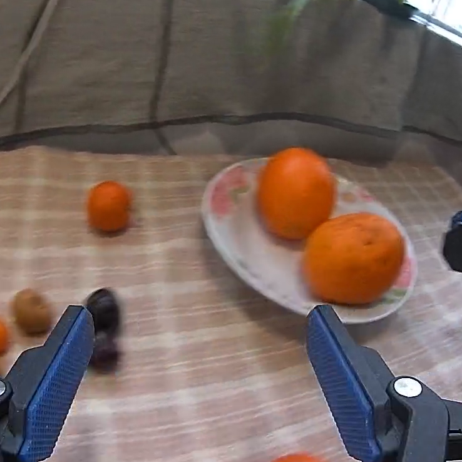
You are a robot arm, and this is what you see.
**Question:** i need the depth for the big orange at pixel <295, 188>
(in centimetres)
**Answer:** Approx. 28.1 centimetres

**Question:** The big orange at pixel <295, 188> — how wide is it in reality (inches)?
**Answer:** Approx. 2.5 inches

